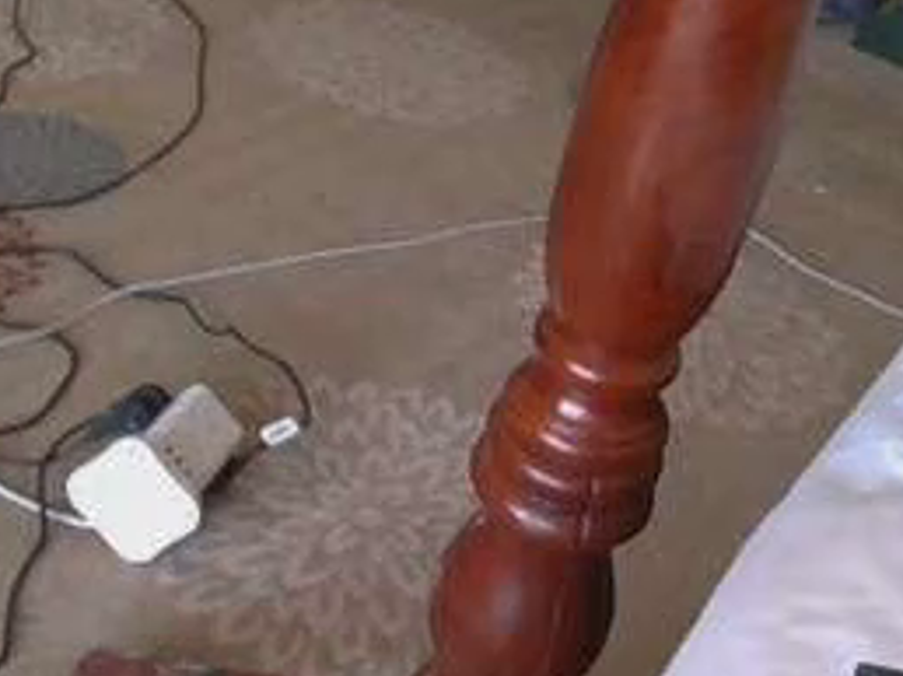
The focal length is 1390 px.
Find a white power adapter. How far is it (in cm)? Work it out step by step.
Pixel: (159, 478)
Endpoints: (135, 437), (198, 524)
Span in the image = sqrt((198 - 135)^2 + (524 - 437)^2) = 107 px
Real span: about 9.6 cm
Distance = focal length * real span / span in the image = 1390 * 9.6 / 107 = 124.7 cm
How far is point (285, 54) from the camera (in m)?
2.184
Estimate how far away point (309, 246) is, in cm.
174.3
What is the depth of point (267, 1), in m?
2.335
